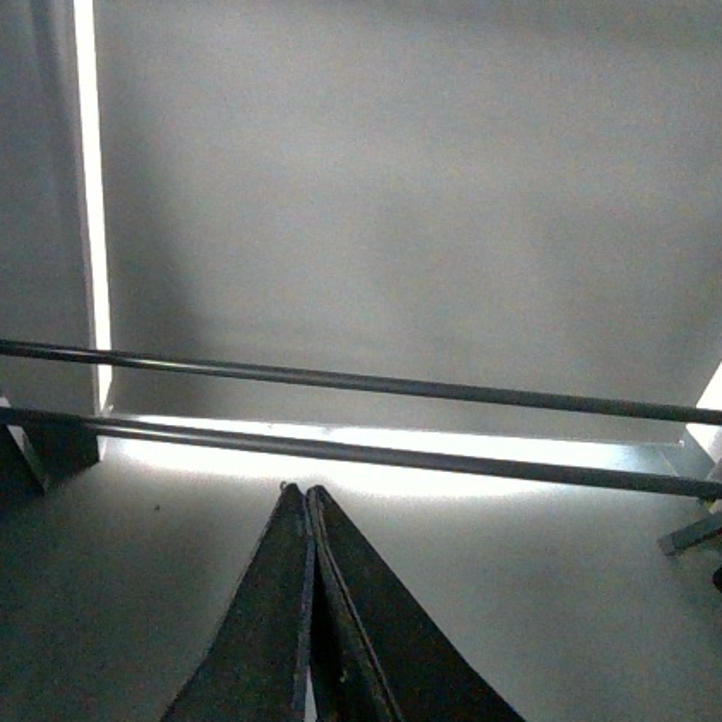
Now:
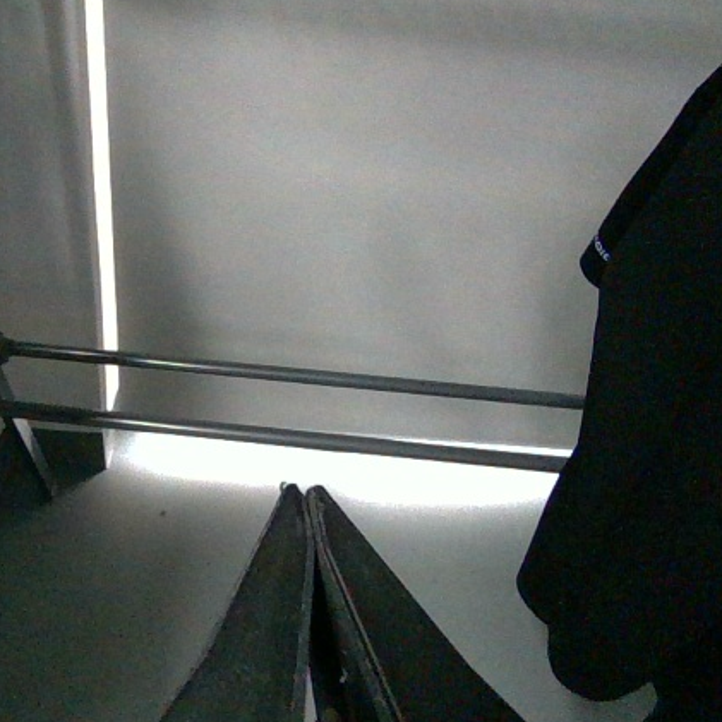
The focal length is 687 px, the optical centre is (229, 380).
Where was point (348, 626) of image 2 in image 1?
on the gripper
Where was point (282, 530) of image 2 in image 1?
on the gripper
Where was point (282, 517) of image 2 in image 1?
on the gripper
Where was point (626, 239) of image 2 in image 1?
moved
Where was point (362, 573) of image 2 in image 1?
on the gripper
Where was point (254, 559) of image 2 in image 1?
on the gripper
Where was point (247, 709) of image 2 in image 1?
on the gripper
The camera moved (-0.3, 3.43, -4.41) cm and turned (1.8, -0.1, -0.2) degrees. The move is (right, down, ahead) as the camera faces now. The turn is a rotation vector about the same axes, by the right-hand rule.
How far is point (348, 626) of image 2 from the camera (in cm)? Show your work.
In image 1: it moves with the camera, so can't triangulate
Depth by eye ≈ 7.2 cm
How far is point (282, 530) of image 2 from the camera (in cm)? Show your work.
In image 1: it moves with the camera, so can't triangulate
Depth by eye ≈ 8.8 cm
